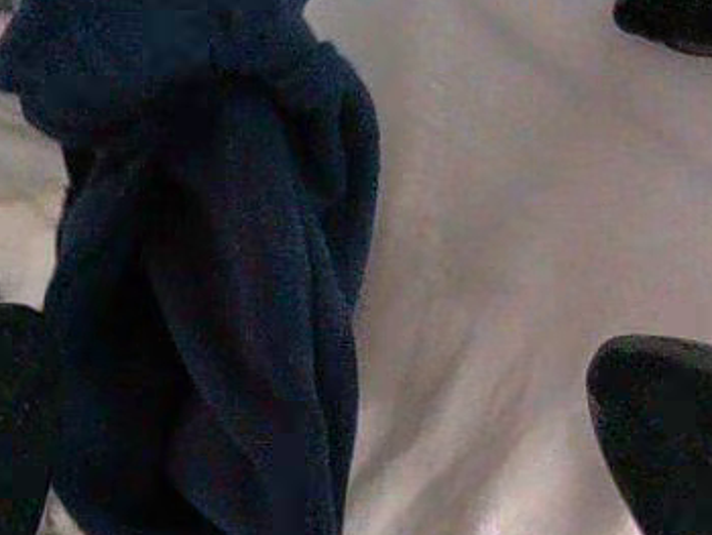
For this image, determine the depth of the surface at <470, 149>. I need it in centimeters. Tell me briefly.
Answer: Along the camera's viewing axis, the surface at <470, 149> is 38.1 cm out.
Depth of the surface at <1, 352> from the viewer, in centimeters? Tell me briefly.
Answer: The z-distance from the camera to the surface at <1, 352> is 8.1 cm.
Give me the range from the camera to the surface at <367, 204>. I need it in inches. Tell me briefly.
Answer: The surface at <367, 204> sits 6.9 in from the camera.
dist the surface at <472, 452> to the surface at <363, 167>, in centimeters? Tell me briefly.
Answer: Measured in 3D, the distance from the surface at <472, 452> to the surface at <363, 167> is 25.3 cm.
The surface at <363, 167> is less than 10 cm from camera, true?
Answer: No
